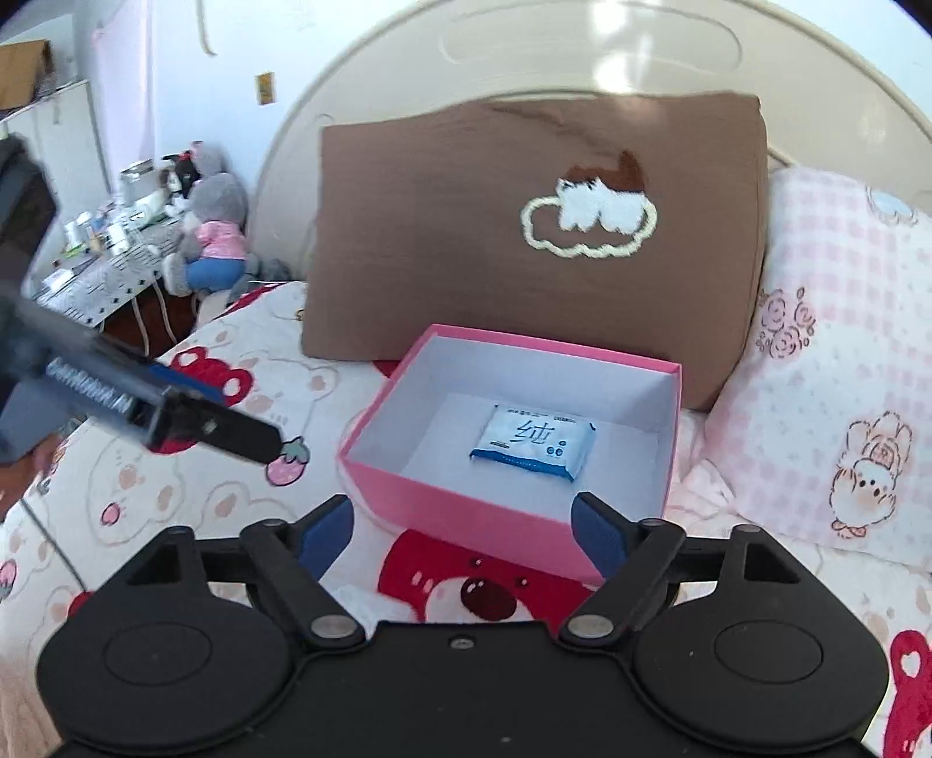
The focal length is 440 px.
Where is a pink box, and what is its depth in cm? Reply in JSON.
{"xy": [467, 504], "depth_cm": 33.6}
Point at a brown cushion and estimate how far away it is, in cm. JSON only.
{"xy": [431, 230], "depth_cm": 50.3}
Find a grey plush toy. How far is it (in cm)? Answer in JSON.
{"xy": [208, 262], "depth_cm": 95.5}
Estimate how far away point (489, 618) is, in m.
0.356
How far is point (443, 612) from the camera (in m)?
0.367
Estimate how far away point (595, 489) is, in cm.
43.5
